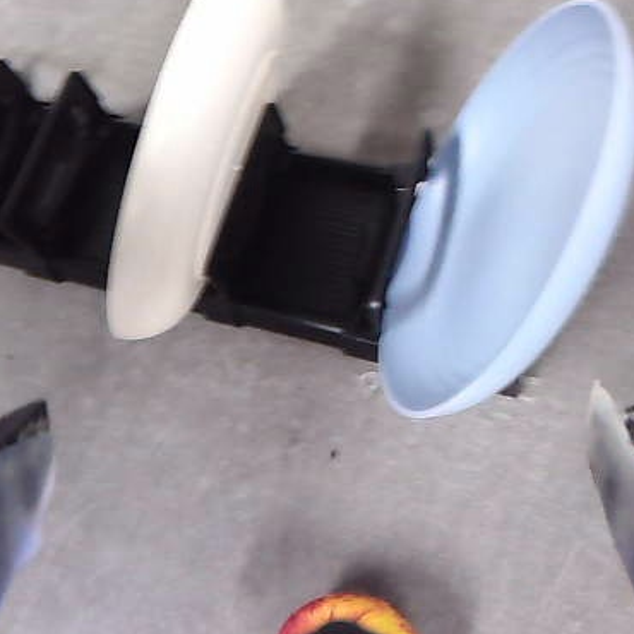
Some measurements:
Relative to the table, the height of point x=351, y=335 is 0.8 in.
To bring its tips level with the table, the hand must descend 11.3 in.
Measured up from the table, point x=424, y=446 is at 0.0 in.
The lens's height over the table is 16.5 in.
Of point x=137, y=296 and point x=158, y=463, point x=158, y=463 is lower.
